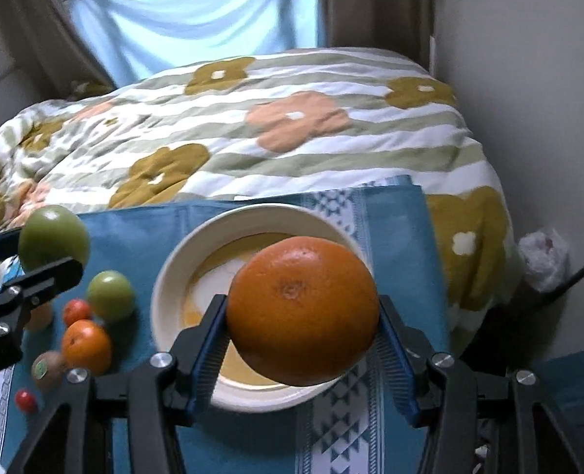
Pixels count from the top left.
### What depth does the camera see the blue tablecloth seen at (348, 454) at? [mm] Tell me briefly.
The blue tablecloth seen at (348, 454) is at a depth of 190 mm.

### What depth does the camera see the spot at (227, 136) at? [mm] Tell me briefly.
The spot at (227, 136) is at a depth of 749 mm.

### What depth does the camera see the floral quilt seen at (299, 137) at? [mm] Tell me briefly.
The floral quilt seen at (299, 137) is at a depth of 721 mm.

### What depth does the camera see the small green fruit seen at (111, 295) at? [mm] Tell me briefly.
The small green fruit seen at (111, 295) is at a depth of 254 mm.

### What depth does the camera see the spot at (194, 224) at? [mm] Tell me briefly.
The spot at (194, 224) is at a depth of 349 mm.

